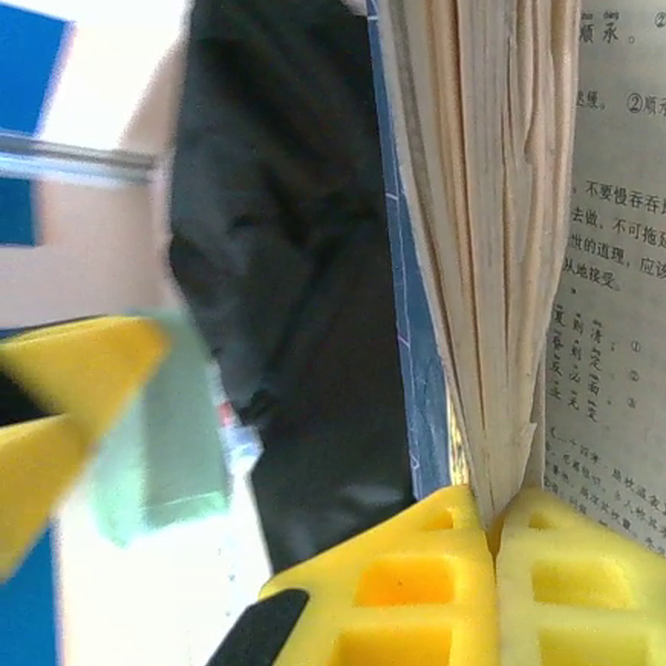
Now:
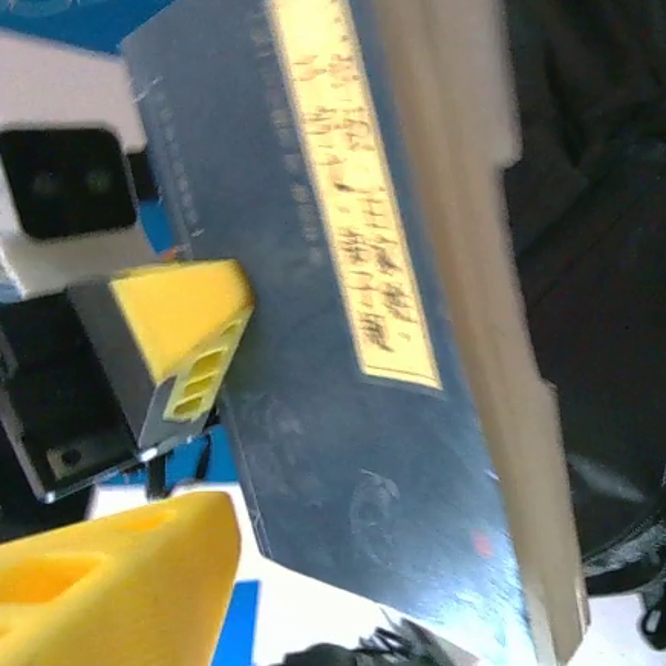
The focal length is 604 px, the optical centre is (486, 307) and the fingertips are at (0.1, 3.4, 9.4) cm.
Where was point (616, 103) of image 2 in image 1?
[321, 195]
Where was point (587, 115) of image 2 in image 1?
[302, 208]
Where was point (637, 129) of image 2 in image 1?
[340, 210]
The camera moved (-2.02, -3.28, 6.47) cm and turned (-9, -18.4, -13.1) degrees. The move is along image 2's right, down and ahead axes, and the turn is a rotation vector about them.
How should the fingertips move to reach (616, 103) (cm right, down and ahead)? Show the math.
Match in image 1: (321, 195)
Lens distortion: small
Corrected for the turn = (321, 195) rotated by (9, 18.4, 13.1) degrees = (556, 84)
Shift in x = 556 - 616 = -60 px
Pixels from centre = 556 - 486 = 70 px
Depth = (focal length · move right - pixels from centre · move ahead) / shift = (604 · (-2.02) - 70 · 6.47) / (-60) = (-1220.08 - 452.9) / (-60) = -1672.98 / (-60) = 27.9 cm
Right of the camera = (x - centre x) · depth / focal length = (616 - 486) · 27.9 / 604 = 6.0 cm
Down from the camera = (y - centre y) · depth / focal length = (103 - 307) · 27.9 / 604 = -9.4 cm
Offset = (right, down, depth) - fingertips = (6.0, -9.4, 27.9) - (0.1, 3.4, 9.4) = (5.9, -12.8, 18.5) cm
Between the fingers? no
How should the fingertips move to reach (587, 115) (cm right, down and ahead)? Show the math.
Match in image 1: (302, 208)
Lens distortion: small
Corrected for the turn = (302, 208) rotated by (9, 18.4, 13.1) degrees = (535, 95)
Shift in x = 535 - 587 = -52 px
Pixels from centre = 535 - 486 = 49 px
Depth = (focal length · move right - pixels from centre · move ahead) / shift = (604 · (-2.02) - 49 · 6.47) / (-52) = (-1220.08 - 317.03) / (-52) = -1537.11 / (-52) = 29.6 cm
Right of the camera = (x - centre x) · depth / focal length = (587 - 486) · 29.6 / 604 = 4.9 cm
Down from the camera = (y - centre y) · depth / focal length = (115 - 307) · 29.6 / 604 = -9.4 cm
Offset = (right, down, depth) - fingertips = (4.9, -9.4, 29.6) - (0.1, 3.4, 9.4) = (4.8, -12.8, 20.2) cm
Between the fingers? no
